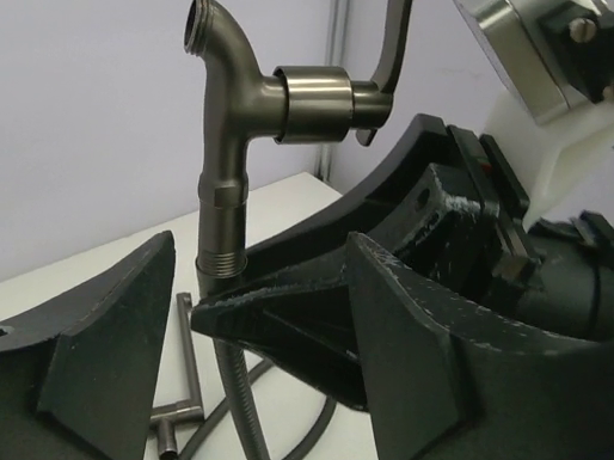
### Which direction, left or right, aligns the end effector with the dark flexible hose at pixel (189, 447)?
Left.

### Camera distance of the dark flexible hose at pixel (189, 447)? I need it in inches. A rough figure will do.
Approximately 19 inches.

